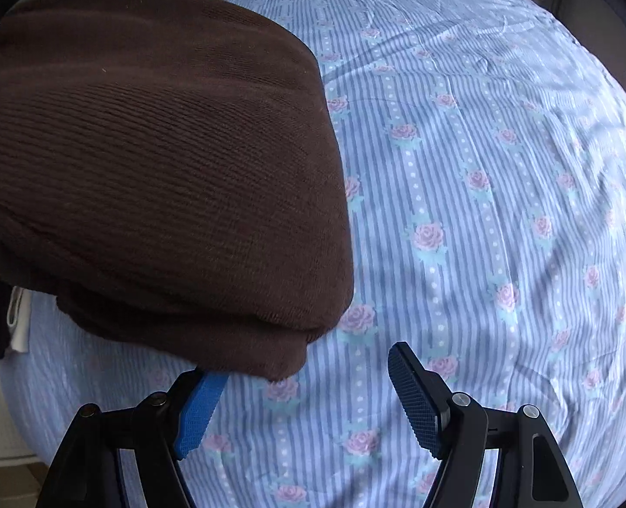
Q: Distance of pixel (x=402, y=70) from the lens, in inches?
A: 8.1 inches
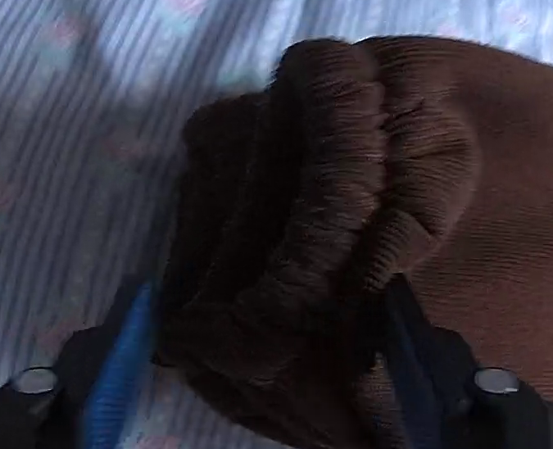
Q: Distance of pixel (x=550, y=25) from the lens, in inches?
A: 12.2 inches
